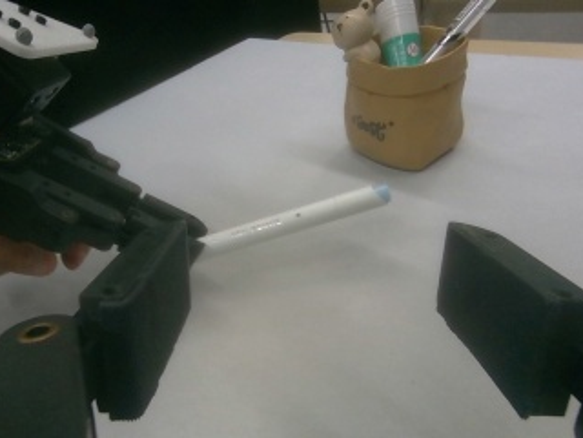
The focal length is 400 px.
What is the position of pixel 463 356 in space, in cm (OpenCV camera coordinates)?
(7.6, 6.1, 17.6)

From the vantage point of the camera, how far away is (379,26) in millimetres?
268

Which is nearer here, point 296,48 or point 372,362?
point 372,362

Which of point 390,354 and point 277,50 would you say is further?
point 277,50

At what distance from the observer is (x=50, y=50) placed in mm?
166

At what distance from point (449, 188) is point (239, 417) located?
0.189m

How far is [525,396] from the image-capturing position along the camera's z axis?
7.3 cm

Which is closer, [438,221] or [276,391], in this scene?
[276,391]

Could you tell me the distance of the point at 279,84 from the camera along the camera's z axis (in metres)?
0.462

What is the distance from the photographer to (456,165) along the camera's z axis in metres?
0.282

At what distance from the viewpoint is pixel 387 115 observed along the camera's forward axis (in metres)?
0.264

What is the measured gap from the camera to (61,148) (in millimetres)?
209

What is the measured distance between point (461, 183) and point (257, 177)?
0.150 m

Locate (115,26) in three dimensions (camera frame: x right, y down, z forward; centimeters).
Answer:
(-48.9, -53.5, 107.8)

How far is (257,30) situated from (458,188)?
123.3 cm

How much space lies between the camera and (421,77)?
9.44 inches

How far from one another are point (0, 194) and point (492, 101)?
1.166 feet

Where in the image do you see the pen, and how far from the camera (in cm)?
(294, 219), 21.5 cm
